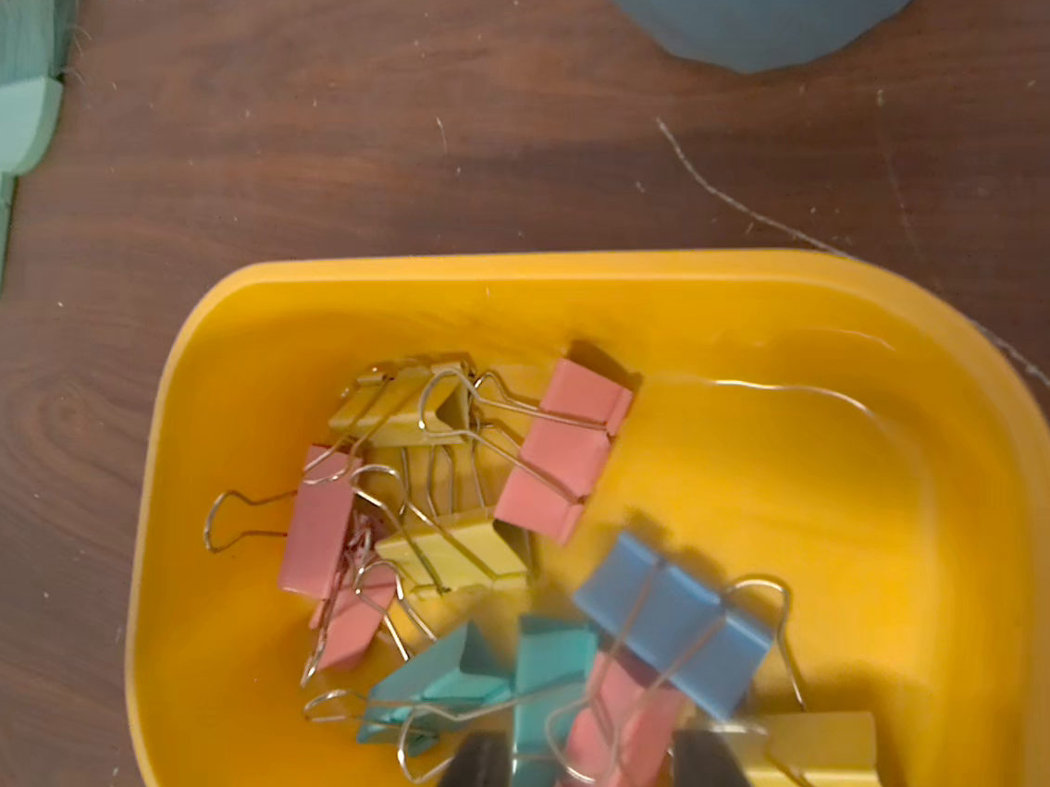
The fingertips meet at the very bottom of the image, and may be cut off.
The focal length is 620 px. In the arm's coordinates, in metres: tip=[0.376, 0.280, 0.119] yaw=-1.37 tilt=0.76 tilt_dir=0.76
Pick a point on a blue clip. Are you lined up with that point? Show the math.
Blue clip: pixel (685, 608)
Where the gripper would land if it went straight down: (706, 664)
Offset right in the picture ≈ -0.006 m
Offset up in the picture ≈ 0.014 m
Picture right, in the arm's axes = (cos(yaw), sin(yaw)) = (cos(-1.37), sin(-1.37)) = (0.199, -0.980)
Picture up, in the arm's axes = (-sin(yaw), cos(yaw)) = (0.980, 0.199)
Move = offset right × picture right + offset up × picture up = -0.006 × (0.199, -0.980) + 0.014 × (0.980, 0.199) = (0.013, 0.009) m
New position = tip + move = (0.376, 0.280) + (0.013, 0.009) = (0.389, 0.289) m
Distance to move = √(0.013² + 0.009²) = 0.016 m
Lined up (within 0.02 m)? 0.016 < 0.02, so yes
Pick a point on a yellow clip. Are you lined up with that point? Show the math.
Yellow clip: pixel (808, 763)
Where the gripper would land if it went straight down: (706, 664)
Offset right in the picture ≈ 0.026 m
Offset up in the picture ≈ -0.019 m
Picture right, in the arm's axes = (cos(yaw), sin(yaw)) = (cos(-1.37), sin(-1.37)) = (0.199, -0.980)
Picture up, in the arm's axes = (-sin(yaw), cos(yaw)) = (0.980, 0.199)
Move = offset right × picture right + offset up × picture up = 0.026 × (0.199, -0.980) + (-0.019) × (0.980, 0.199) = (-0.013, -0.029) m
New position = tip + move = (0.376, 0.280) + (-0.013, -0.029) = (0.363, 0.251) m
Distance to move = √((-0.013)² + (-0.029)²) = 0.032 m
Lined up (within 0.02 m)? 0.032 ≥ 0.02, so no
